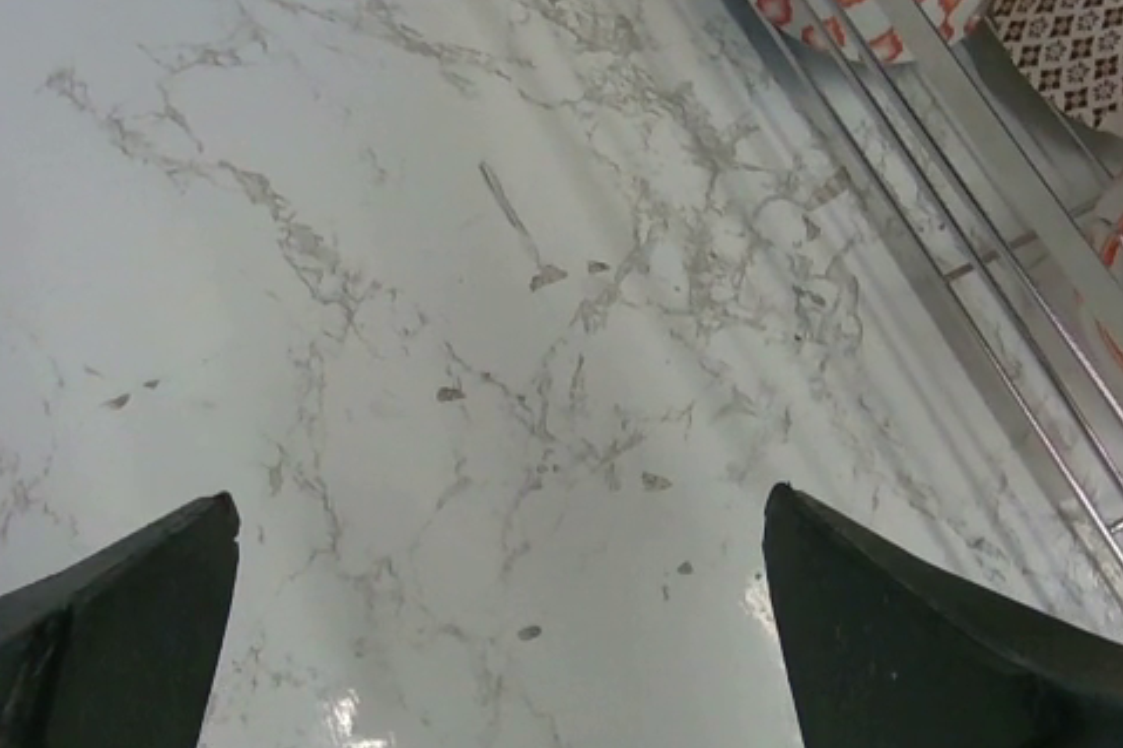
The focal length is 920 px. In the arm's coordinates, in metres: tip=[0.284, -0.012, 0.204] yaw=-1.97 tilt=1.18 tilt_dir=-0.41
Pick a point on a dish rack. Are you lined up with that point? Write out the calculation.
Dish rack: at (1018, 249)
Going straight down, the gripper lands at: (502, 608)
Error right in the image ≈ 0.218 m
Error up in the image ≈ 0.145 m
Image right, in the arm's axes = (cos(yaw), sin(yaw)) = (cos(-1.97), sin(-1.97)) = (-0.389, -0.921)
Image up, in the arm's axes = (-sin(yaw), cos(yaw)) = (0.921, -0.389)
Move = error right × image right + error up × image up = 0.218 × (-0.389, -0.921) + 0.145 × (0.921, -0.389) = (0.049, -0.257) m
Goal = tip + move = (0.284, -0.012) + (0.049, -0.257) = (0.333, -0.269) m
Length of the move = √(0.049² + (-0.257)²) = 0.262 m
Lined up (within 0.02 m)? 0.262 ≥ 0.02, so no
